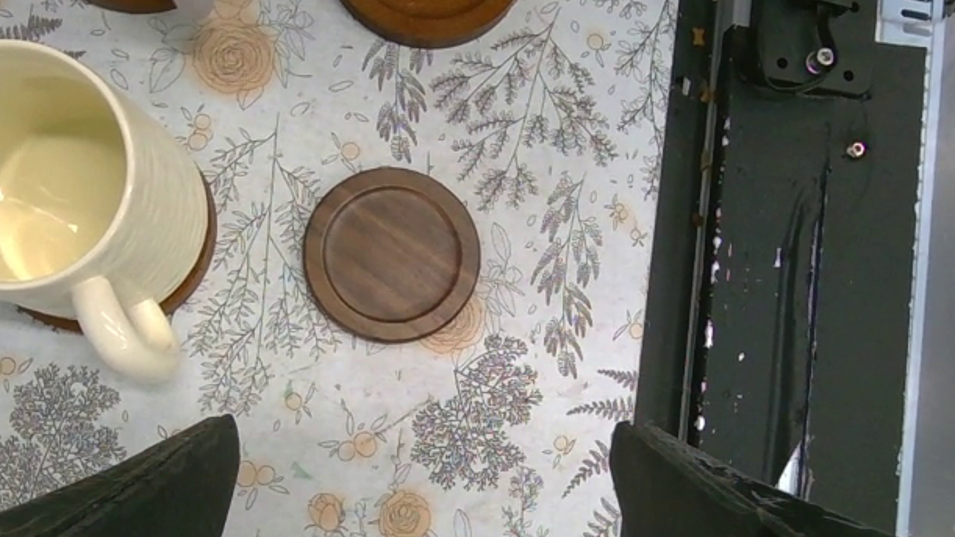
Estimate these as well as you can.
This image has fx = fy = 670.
When the white mug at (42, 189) is dragged toward the photo's centre, which side of it leads, left or right?
Answer: right
To slide the white mug away from the centre of the photo, which side of it should I push, right or left?
Answer: right
